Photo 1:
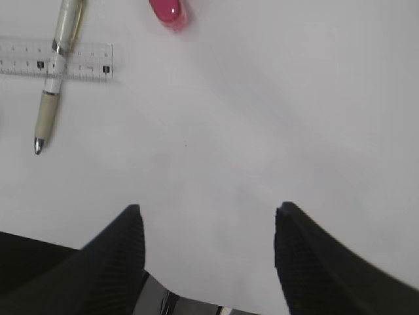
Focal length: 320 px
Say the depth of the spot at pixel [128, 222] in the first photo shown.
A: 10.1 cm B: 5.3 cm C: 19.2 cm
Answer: A
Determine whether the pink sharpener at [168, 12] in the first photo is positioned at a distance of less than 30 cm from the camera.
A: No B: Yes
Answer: B
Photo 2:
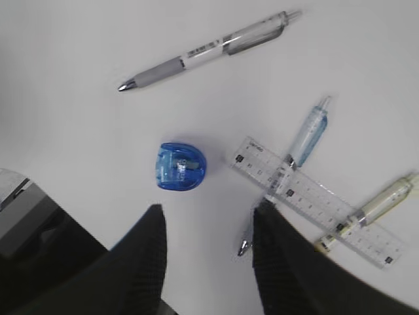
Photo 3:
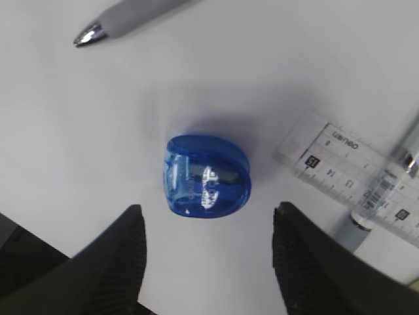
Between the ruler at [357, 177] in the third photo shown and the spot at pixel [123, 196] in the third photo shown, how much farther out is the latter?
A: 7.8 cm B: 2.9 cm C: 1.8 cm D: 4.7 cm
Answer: B
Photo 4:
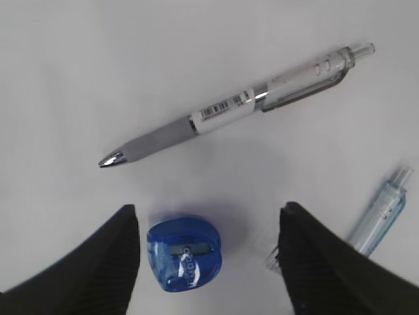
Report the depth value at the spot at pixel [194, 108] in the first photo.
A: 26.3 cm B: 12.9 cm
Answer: A
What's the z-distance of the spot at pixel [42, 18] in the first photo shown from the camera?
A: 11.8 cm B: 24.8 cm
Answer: B
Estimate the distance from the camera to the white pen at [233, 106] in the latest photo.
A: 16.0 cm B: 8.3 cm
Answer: A
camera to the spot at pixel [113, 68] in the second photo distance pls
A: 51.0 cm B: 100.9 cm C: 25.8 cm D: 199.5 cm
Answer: C
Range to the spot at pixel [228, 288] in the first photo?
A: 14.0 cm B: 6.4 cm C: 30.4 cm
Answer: C
